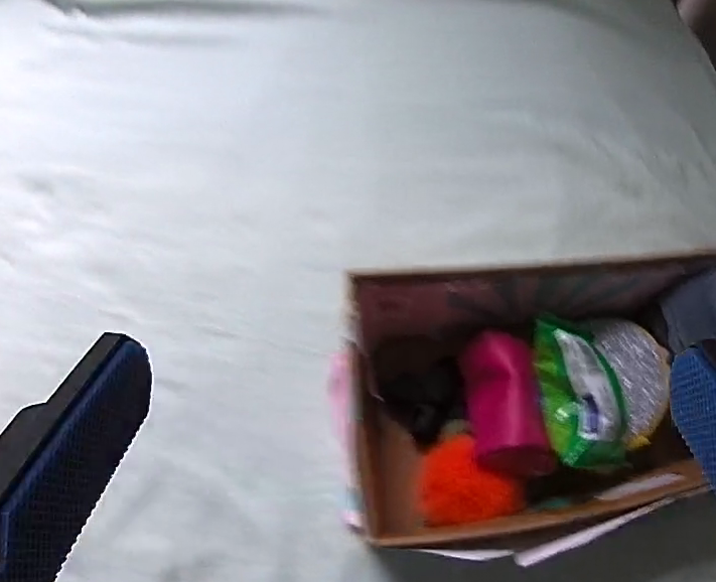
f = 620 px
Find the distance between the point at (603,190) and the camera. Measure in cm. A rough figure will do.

Approximately 54 cm.

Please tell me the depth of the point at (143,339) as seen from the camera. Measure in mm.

Approximately 467 mm.

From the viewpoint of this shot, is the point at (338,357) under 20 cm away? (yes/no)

no

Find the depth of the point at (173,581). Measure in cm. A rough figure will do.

It's 39 cm away.

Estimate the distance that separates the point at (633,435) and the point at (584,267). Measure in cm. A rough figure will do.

12 cm

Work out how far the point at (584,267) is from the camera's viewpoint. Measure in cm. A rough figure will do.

I'd estimate 40 cm.

